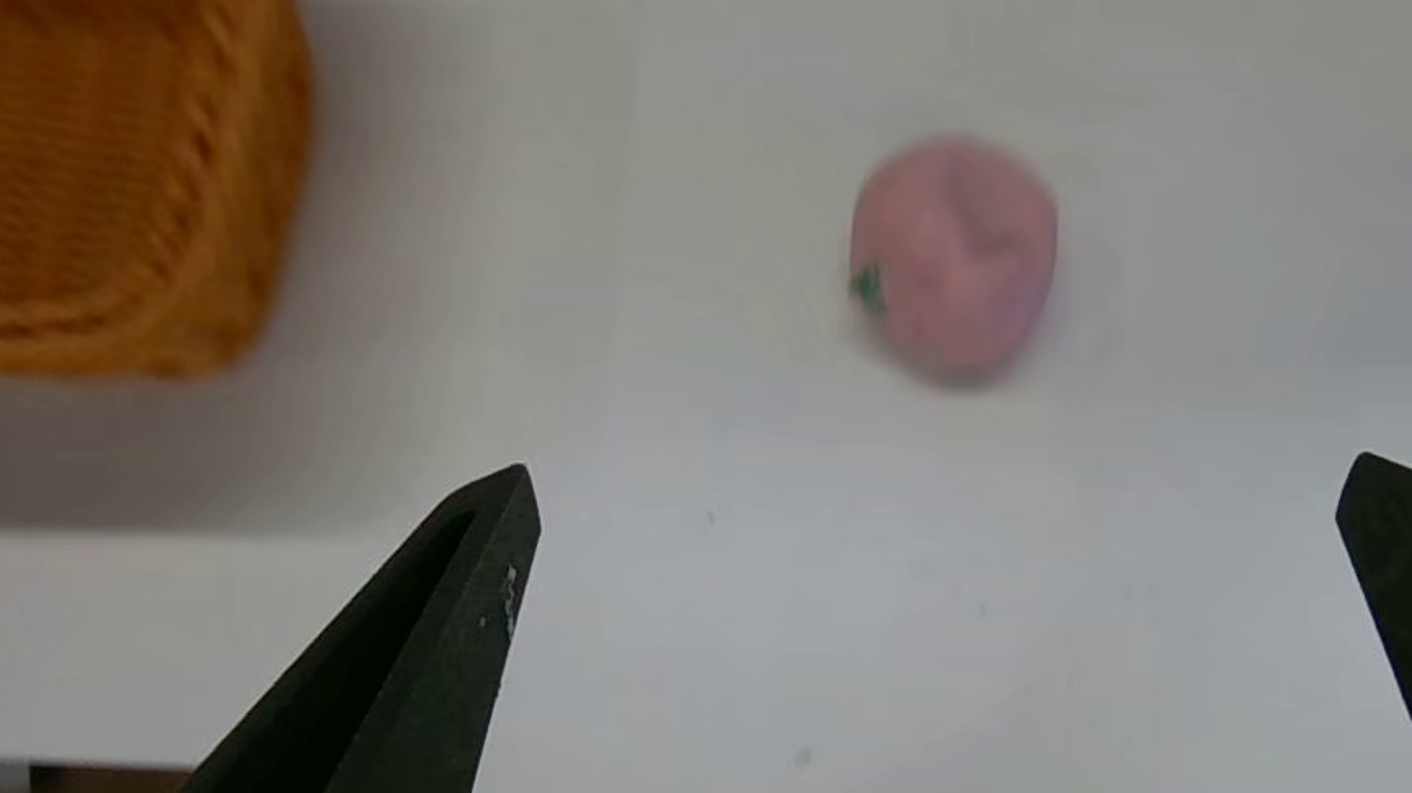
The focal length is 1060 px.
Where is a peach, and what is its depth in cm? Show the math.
Location: (952, 260)
Opposite edges: (914, 370), (986, 143)
Size in the image = sqrt((986 - 914)^2 + (370 - 143)^2) = 238 px
True size: about 6.6 cm
Depth = focal length * true size / size in the image = 1060 * 6.6 / 238 = 29.4 cm
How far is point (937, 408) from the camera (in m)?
0.313
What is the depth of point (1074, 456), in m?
0.310
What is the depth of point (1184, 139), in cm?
33.9
